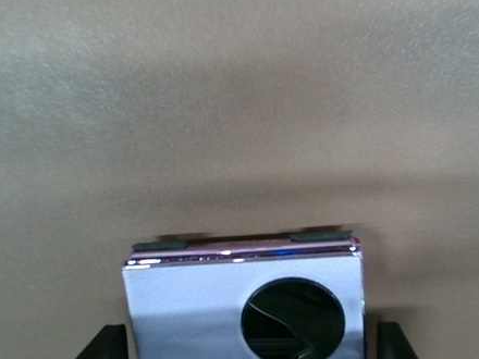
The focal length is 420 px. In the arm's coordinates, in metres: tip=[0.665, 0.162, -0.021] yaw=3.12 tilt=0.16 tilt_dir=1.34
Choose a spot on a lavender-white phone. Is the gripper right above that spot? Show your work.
Lavender-white phone: pixel (191, 331)
Where the gripper would land: (254, 331)
Gap right in the picture ≈ -0.017 m
Gap up in the picture ≈ 0.019 m
Picture right, in the arm's axes = (cos(yaw), sin(yaw)) = (cos(3.12), sin(3.12)) = (-1.000, 0.022)
Picture up, in the arm's axes = (-sin(yaw), cos(yaw)) = (-0.022, -1.000)
Move = gap right · picture right + gap up · picture up = -0.017 · (-1.000, 0.022) + 0.019 · (-0.022, -1.000) = (0.017, -0.019) m
Target = tip + move = (0.665, 0.162) + (0.017, -0.019) = (0.682, 0.143) m
Distance to move = √(0.017² + (-0.019)²) = 0.025 m
Lined up (within 0.02 m)? 0.025 ≥ 0.02, so no
